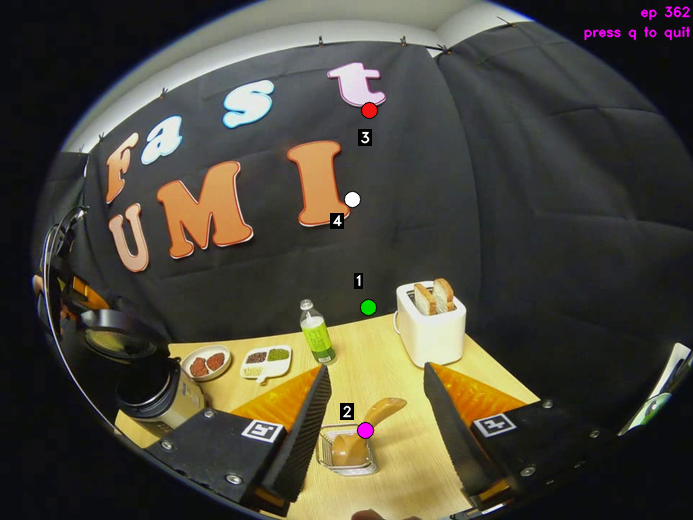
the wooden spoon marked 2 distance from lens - 21.1cm
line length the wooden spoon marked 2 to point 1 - 61.9cm
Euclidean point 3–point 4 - 39.0cm
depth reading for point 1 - 82.5cm
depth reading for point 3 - 65.8cm
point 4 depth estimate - 73.1cm
